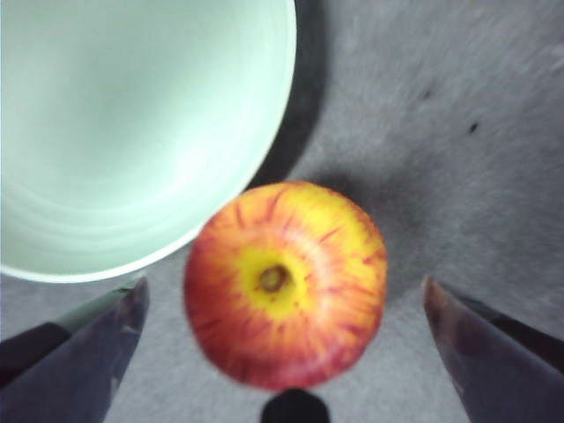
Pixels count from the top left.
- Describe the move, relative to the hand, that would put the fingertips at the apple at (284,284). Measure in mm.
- Go 1 mm left, 6 mm up and 9 mm back.
